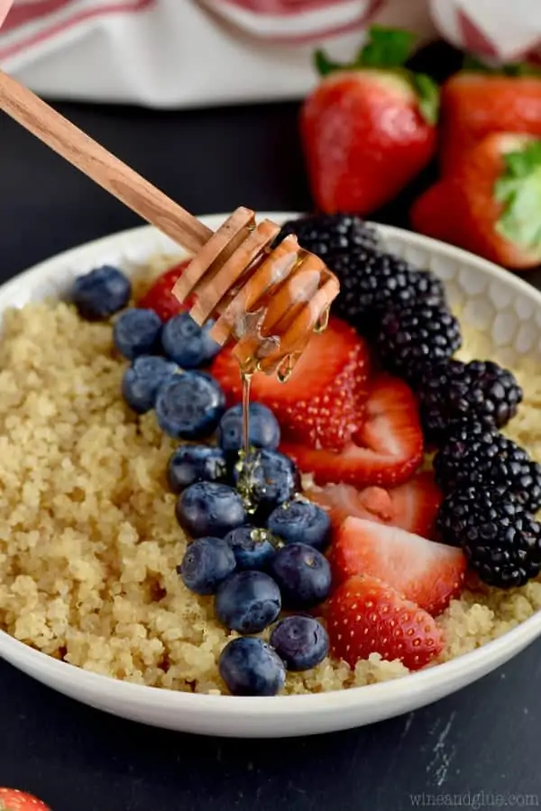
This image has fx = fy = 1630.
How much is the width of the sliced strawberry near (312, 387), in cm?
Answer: About 3.2cm
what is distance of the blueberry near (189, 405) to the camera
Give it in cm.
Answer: About 35.5cm
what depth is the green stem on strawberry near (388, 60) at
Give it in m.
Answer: About 0.467m
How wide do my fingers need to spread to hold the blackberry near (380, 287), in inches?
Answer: About 0.9in
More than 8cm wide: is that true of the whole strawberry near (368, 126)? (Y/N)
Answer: N
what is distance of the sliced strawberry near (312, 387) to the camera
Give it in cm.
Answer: About 36.4cm
